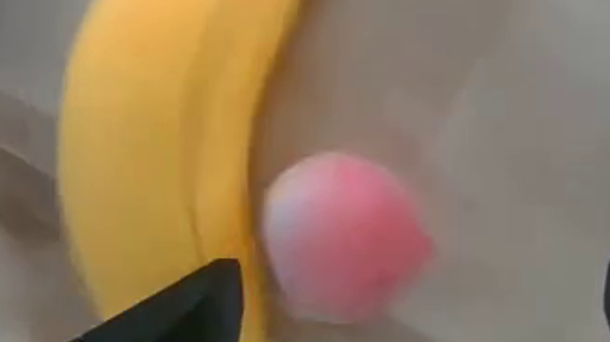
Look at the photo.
(1) Find the true width of the pink fruit. [meters] Round it. Answer in JSON.
Solution: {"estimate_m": 0.03}
(2) Quick one: depth of the pink fruit in meters? Round it. Answer in JSON.
Solution: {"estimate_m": 0.11}
